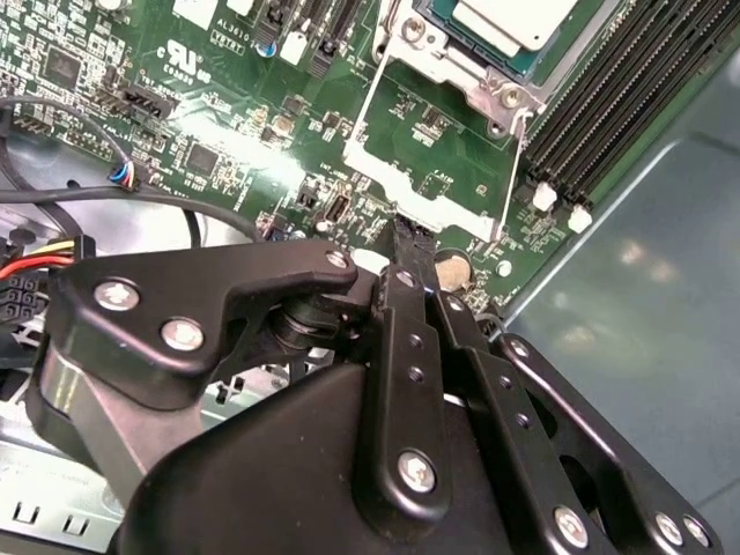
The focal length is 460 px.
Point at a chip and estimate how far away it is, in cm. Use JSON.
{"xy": [63, 68], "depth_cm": 17.2}
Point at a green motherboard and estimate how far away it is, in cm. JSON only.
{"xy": [248, 133], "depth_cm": 18.8}
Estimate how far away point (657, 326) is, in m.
0.16
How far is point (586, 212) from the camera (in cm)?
19.6
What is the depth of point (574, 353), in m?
0.19
